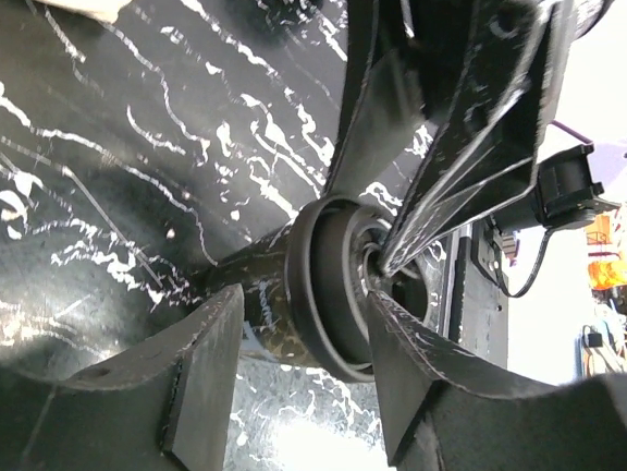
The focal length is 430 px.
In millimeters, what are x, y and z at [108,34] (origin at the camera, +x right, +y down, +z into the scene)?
(-117, -114, 242)

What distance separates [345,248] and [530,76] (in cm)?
9.1

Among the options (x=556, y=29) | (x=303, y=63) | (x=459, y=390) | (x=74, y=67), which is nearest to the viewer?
(x=459, y=390)

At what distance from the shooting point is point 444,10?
164 mm

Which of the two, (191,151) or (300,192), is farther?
(300,192)

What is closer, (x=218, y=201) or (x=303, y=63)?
(x=218, y=201)

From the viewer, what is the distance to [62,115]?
213 millimetres

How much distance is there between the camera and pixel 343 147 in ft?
0.653

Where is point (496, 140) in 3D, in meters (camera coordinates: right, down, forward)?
(0.080, -0.041, 0.185)

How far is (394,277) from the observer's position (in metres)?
0.202

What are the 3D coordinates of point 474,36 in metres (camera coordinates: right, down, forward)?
(0.053, -0.065, 0.139)

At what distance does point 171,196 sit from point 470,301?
0.379 meters

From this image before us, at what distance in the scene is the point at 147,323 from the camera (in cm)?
22.0

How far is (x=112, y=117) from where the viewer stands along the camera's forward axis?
0.762ft

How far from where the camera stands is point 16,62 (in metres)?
0.203

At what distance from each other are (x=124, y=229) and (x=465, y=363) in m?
0.193

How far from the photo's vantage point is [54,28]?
220 mm

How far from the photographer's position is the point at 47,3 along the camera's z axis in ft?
0.723

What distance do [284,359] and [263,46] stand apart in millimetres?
251

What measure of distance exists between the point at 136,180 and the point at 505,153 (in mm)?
188

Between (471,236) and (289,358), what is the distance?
409 millimetres

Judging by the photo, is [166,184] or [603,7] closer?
[603,7]

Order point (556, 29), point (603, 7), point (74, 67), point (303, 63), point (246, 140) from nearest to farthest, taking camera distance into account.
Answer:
1. point (556, 29)
2. point (603, 7)
3. point (74, 67)
4. point (246, 140)
5. point (303, 63)
